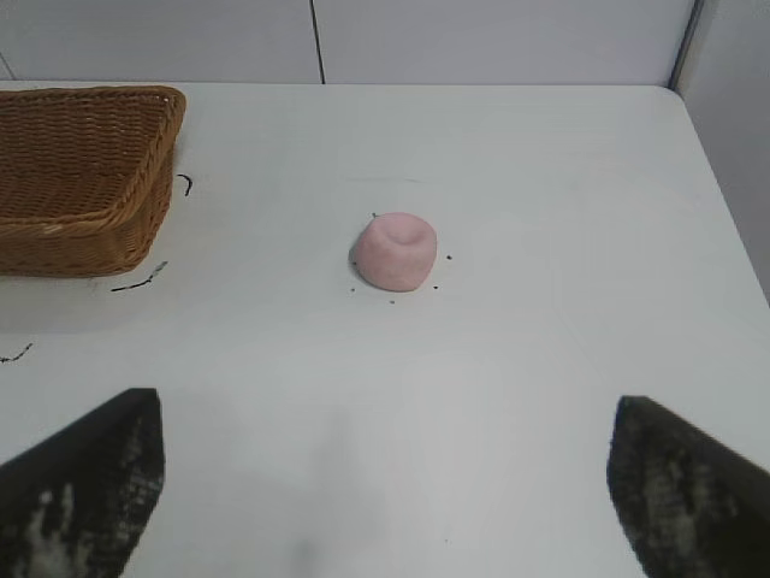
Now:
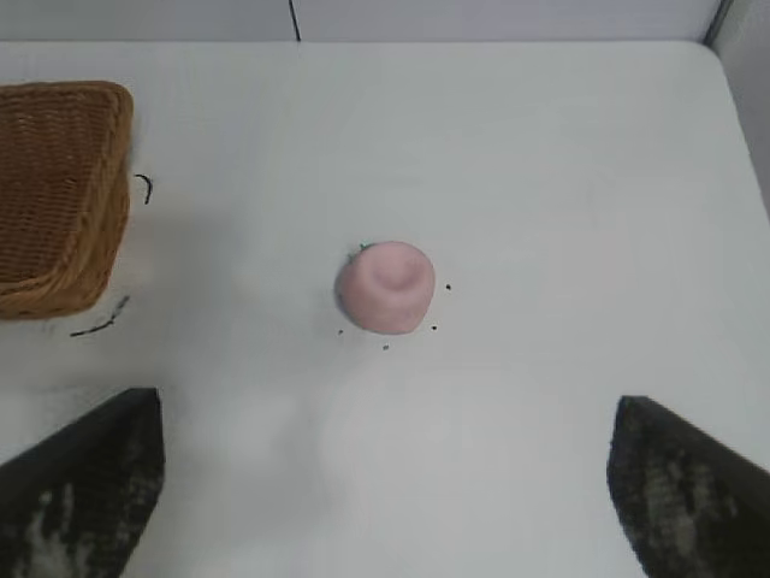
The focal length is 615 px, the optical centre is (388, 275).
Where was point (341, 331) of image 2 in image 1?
[353, 289]
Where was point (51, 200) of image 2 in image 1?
[104, 188]
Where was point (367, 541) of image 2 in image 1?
[373, 446]
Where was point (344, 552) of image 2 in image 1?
[351, 455]
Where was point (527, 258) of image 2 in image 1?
[520, 238]
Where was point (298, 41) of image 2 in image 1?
[323, 84]
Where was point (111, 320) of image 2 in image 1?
[149, 279]
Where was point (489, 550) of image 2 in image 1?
[484, 456]
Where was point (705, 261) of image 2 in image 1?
[678, 242]
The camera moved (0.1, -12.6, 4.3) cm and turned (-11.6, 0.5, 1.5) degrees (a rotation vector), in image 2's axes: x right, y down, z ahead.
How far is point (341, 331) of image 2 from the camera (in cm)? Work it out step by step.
Match in image 1: (353, 289)
Lens distortion: small
With the camera's turn undone = (353, 289) rotated by (11.6, -0.5, -1.5) degrees = (346, 164)
Disparity in y = 164 − 331 = -167 px
Pixels from centre = 164 − 275 = -111 px
Depth = (focal length × move down − pixels from centre × move ahead) ÷ disparity = (615 × (-12.6) − (-111) × 4.3) ÷ (-167) = (-7749 − (-477.3)) ÷ (-167) = -7271.7 ÷ (-167) = 43.5 cm
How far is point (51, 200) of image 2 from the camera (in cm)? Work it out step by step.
Match in image 1: (104, 188)
Lens distortion: small
With the camera's turn undone = (104, 188) rotated by (11.6, -0.5, -1.5) degrees = (79, 63)
Disparity in y = 63 − 200 = -137 px
Pixels from centre = 63 − 275 = -212 px
Depth = (focal length × move down − pixels from centre × move ahead) ÷ disparity = (615 × (-12.6) − (-212) × 4.3) ÷ (-137) = (-7749 − (-911.6)) ÷ (-137) = -6837.4 ÷ (-137) = 49.9 cm
